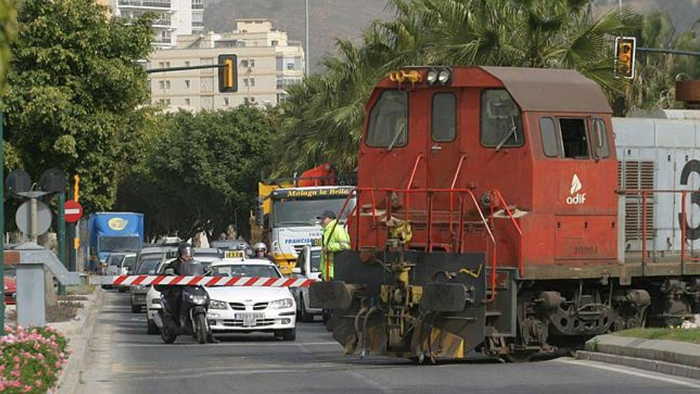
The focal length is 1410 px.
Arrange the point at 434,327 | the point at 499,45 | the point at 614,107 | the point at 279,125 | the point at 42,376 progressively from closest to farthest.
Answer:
the point at 42,376
the point at 434,327
the point at 499,45
the point at 614,107
the point at 279,125

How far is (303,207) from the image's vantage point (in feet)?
127

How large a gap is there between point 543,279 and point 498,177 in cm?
145

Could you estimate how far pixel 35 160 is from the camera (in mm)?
34156

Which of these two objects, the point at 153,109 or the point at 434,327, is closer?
the point at 434,327

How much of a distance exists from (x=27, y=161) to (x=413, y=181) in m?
17.2

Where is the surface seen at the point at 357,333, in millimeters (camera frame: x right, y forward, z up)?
(103, 18422, -1775)

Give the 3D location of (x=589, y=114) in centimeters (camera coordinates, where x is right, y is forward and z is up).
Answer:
(318, 1875, 109)

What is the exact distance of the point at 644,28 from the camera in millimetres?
48969

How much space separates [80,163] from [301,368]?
58.0ft

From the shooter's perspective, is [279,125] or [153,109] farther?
[279,125]

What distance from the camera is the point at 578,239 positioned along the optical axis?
18781mm

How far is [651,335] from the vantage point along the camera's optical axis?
18.1 m

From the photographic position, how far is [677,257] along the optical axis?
20609 millimetres

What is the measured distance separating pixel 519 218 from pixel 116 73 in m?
16.9

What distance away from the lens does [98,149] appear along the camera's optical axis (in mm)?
34281

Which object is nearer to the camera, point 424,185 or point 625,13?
point 424,185

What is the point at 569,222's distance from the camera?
731 inches

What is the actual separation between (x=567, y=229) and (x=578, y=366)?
1911mm

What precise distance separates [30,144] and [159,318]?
10532mm

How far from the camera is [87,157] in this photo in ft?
112

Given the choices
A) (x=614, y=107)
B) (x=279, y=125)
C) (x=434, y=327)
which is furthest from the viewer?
(x=279, y=125)

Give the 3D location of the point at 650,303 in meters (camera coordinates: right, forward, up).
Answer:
(4.38, 20.56, -1.56)
